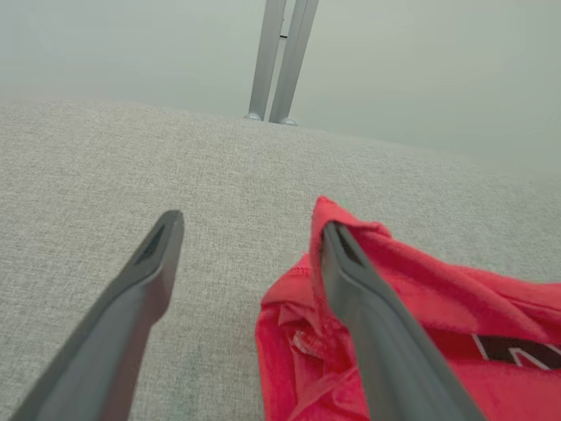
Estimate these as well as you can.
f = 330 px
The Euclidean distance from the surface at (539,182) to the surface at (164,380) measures 16.1 in.
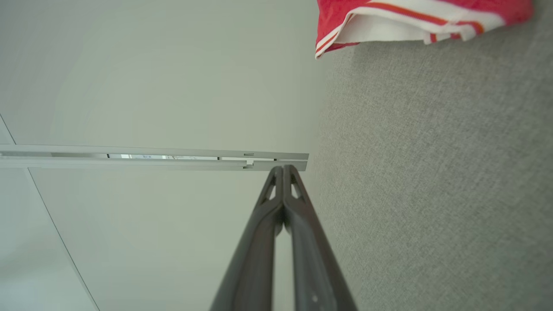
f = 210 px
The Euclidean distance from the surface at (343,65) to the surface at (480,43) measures 7.3 in.
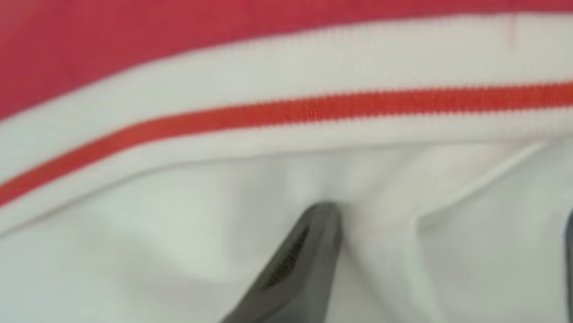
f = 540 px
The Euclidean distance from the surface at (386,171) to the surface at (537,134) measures 1.1 in.
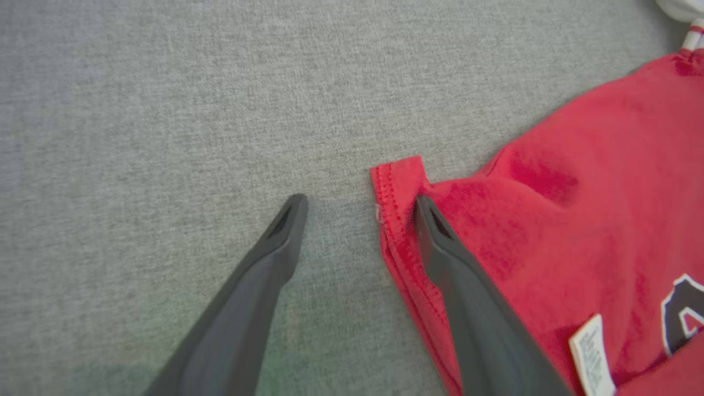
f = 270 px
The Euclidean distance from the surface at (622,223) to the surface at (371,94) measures 4.9 in.
